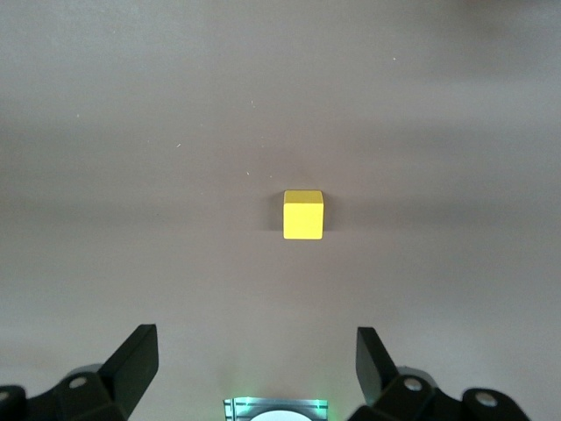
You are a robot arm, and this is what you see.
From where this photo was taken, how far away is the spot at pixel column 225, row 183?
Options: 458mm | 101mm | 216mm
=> 458mm
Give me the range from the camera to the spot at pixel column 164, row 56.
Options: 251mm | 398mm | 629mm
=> 398mm
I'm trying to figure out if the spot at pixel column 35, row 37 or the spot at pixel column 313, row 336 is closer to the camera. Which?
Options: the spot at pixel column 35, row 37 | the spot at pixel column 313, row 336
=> the spot at pixel column 35, row 37
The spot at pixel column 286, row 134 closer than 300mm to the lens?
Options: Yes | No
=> No
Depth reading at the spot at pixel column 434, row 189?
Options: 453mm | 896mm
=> 453mm
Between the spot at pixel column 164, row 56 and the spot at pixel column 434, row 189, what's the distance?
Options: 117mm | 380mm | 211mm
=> 380mm
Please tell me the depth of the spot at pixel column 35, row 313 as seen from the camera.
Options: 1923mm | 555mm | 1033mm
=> 555mm
